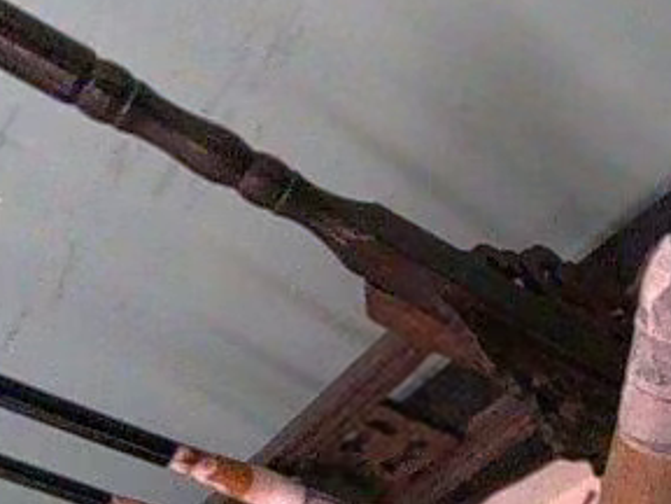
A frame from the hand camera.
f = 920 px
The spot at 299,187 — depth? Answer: 22.4 cm.
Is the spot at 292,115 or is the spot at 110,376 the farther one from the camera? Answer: The spot at 110,376 is deeper.
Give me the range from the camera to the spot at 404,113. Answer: It's 34.7 cm away.
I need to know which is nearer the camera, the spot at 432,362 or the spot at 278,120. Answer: I'd say the spot at 278,120.
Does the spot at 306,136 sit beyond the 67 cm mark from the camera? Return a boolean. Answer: false
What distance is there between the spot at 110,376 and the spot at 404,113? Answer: Roughly 22.9 cm.
